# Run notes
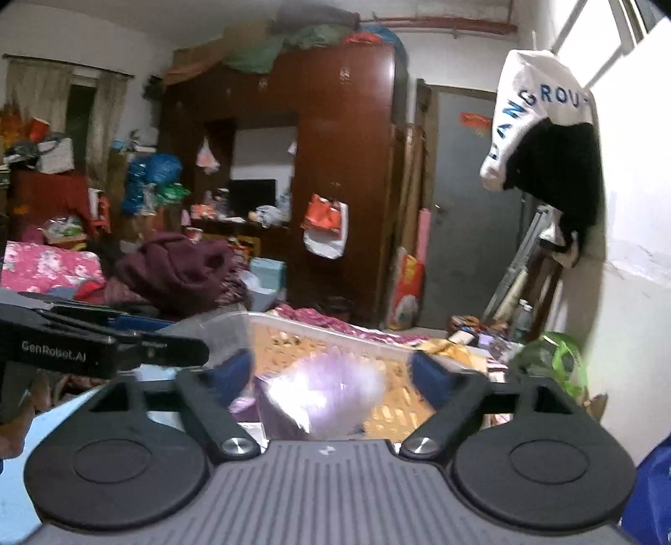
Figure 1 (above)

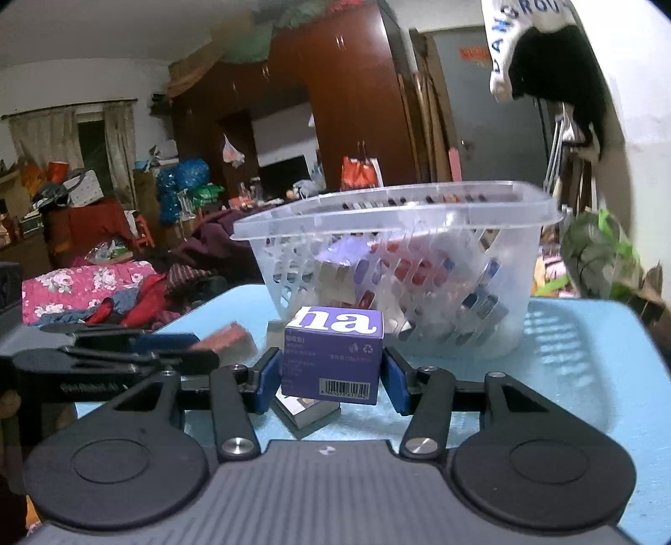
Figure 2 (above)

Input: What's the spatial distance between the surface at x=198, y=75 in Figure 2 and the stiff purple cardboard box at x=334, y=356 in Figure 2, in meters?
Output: 3.81
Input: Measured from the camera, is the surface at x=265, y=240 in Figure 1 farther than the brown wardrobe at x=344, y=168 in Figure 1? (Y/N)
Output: Y
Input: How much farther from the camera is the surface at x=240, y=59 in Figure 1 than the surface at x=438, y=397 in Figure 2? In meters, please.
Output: 2.30
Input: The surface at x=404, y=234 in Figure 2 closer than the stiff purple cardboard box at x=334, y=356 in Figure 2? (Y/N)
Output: N
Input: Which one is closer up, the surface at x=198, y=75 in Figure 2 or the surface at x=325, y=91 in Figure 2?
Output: surface at x=325, y=91 in Figure 2
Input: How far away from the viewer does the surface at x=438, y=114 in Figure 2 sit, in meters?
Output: 2.30
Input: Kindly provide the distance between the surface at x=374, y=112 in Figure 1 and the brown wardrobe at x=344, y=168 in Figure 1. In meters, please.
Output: 0.50
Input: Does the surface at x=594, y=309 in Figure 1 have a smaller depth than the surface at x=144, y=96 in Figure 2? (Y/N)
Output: Y
